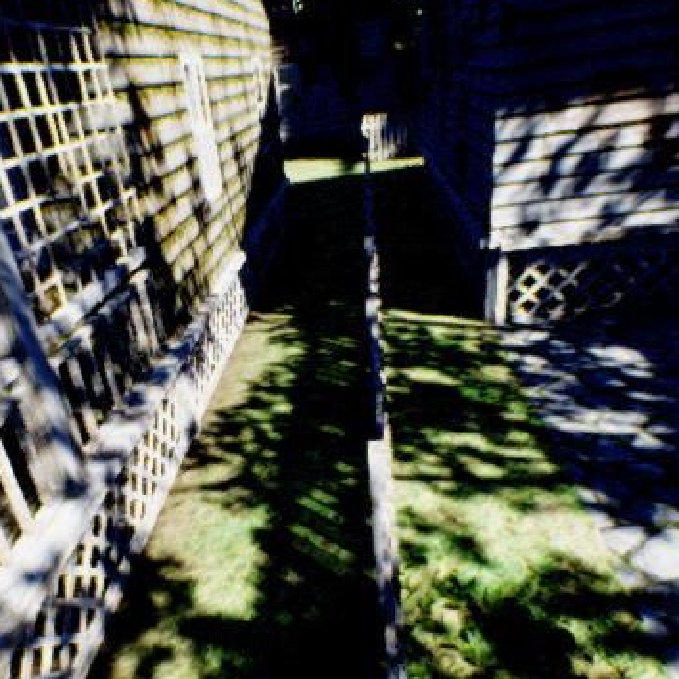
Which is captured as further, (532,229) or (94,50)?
(532,229)

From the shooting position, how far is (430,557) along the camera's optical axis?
4.47 meters

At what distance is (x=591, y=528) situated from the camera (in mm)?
4698

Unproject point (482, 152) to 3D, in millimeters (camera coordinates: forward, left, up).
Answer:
(8456, -1654, 2215)

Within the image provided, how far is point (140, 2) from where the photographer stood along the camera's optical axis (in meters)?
5.83

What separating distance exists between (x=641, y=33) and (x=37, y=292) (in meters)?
6.62

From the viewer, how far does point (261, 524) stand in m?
4.91

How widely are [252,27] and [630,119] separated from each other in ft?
23.8

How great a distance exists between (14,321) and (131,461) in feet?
6.16

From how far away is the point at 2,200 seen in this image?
1537 cm

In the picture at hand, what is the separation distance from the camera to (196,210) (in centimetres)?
709

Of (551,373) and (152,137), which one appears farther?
(551,373)

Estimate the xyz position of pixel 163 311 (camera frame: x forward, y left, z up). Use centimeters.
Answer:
(579, 171, 25)

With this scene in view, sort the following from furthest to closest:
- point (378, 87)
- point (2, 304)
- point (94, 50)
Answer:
point (378, 87) → point (94, 50) → point (2, 304)

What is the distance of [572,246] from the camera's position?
8159 mm

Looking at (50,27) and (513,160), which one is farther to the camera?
(513,160)

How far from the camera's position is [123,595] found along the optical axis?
4.19 metres

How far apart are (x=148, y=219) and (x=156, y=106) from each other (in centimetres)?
123

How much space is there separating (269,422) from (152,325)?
5.74ft

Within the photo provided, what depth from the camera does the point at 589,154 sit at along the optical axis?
7.72m

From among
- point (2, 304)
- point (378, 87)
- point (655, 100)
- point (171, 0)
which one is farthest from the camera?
point (378, 87)

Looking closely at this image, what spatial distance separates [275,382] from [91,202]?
120 inches

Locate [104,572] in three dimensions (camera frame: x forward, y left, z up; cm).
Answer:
(402, 170, -168)
